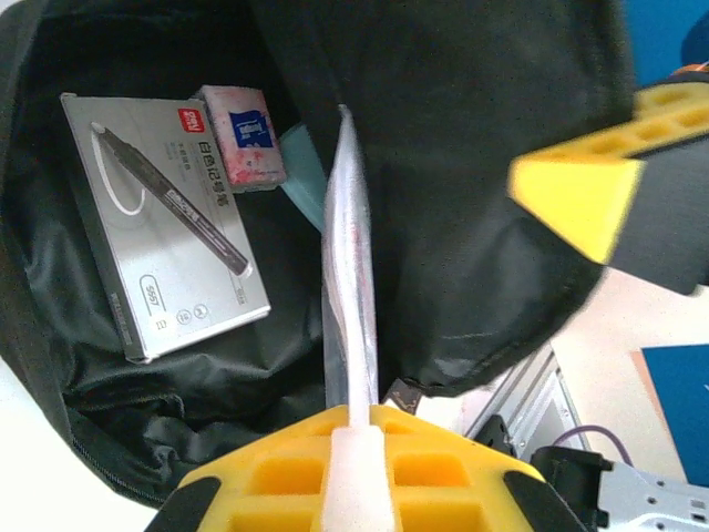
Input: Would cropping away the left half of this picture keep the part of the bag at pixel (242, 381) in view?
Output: No
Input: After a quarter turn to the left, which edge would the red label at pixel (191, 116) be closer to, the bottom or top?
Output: Bottom
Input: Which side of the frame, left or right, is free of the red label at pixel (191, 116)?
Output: Right
